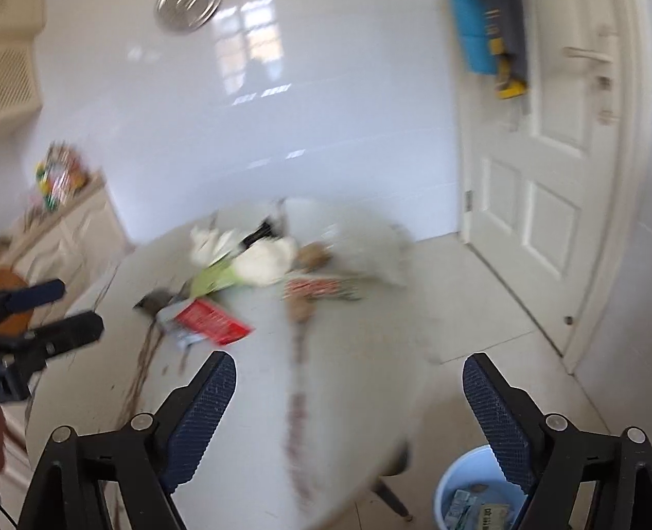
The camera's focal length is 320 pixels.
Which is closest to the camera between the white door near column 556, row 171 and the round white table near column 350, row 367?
the round white table
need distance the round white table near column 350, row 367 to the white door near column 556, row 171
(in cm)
91.1 cm
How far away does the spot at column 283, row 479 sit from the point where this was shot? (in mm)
170 mm
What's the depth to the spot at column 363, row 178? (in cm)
144.4 cm
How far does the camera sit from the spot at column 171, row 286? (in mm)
397 mm
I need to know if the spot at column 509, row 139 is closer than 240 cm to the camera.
yes
